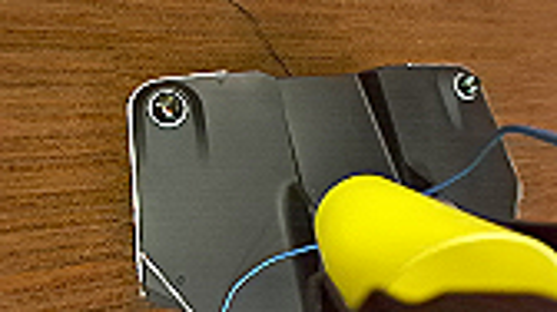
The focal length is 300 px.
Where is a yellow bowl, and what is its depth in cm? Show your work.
Pixel: (422, 240)
Edges: (320, 244), (518, 234)
Apparent size = sqrt((518 - 320)^2 + (244 - 234)^2) = 198 px
True size ≈ 8.9 cm
Depth = focal length * true size / apparent size = 300 * 8.9 / 198 = 13.5 cm
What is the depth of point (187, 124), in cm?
43.0
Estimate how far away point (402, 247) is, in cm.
13.2
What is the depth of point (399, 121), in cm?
52.7
